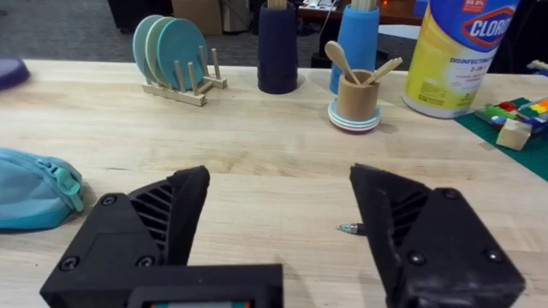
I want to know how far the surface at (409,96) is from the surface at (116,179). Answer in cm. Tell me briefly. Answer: The surface at (409,96) and the surface at (116,179) sit about 45.4 centimeters from each other.
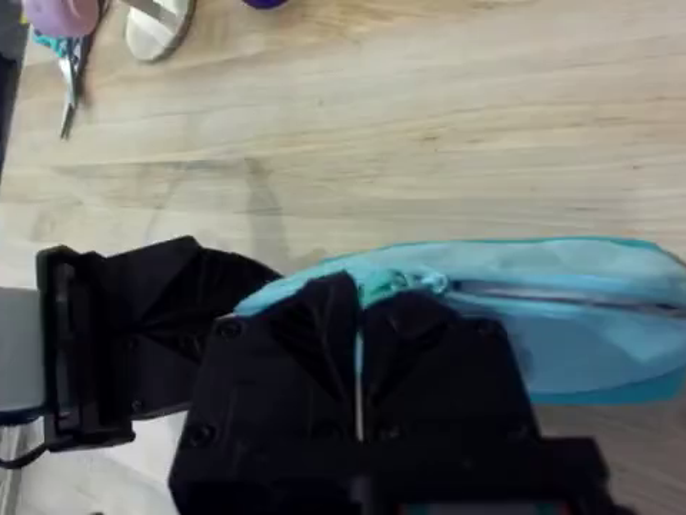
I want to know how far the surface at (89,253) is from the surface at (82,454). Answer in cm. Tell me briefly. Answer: The surface at (89,253) and the surface at (82,454) sit about 31.8 centimeters from each other.
